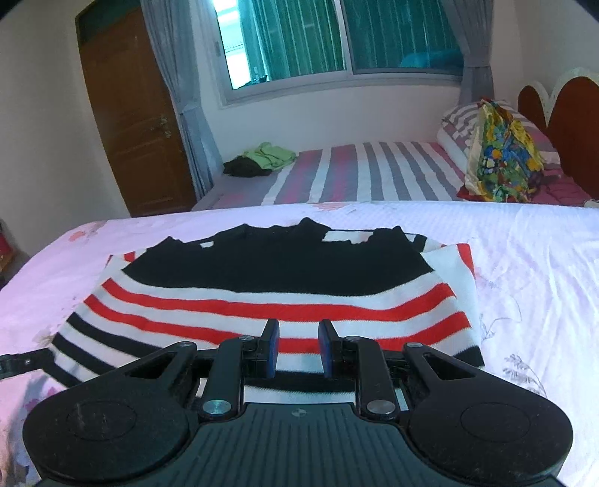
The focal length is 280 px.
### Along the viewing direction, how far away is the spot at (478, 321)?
0.211 meters

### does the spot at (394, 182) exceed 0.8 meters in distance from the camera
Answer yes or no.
yes

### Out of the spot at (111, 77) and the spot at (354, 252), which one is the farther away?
the spot at (111, 77)

